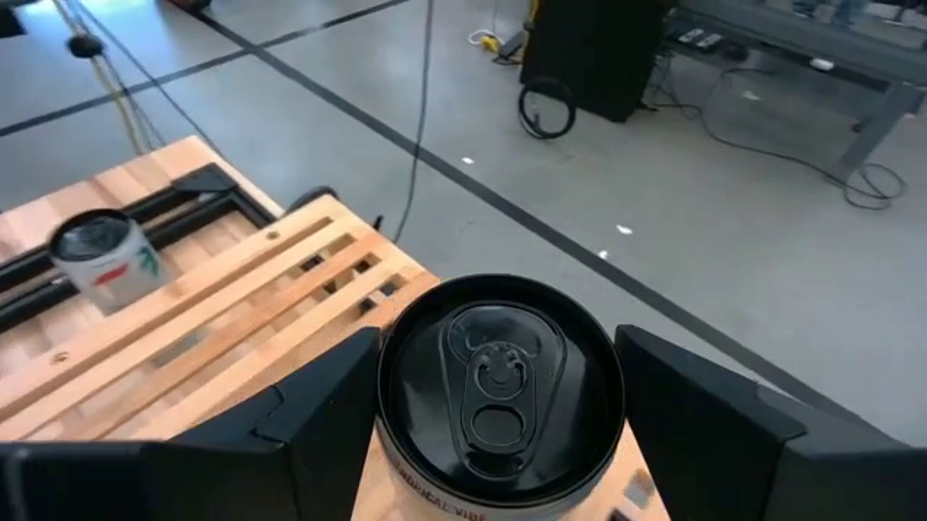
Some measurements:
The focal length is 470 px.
- Which one is the hand closer to, the red-and-silver can near <102, 252> or the black-topped can near <500, 421>?
= black-topped can
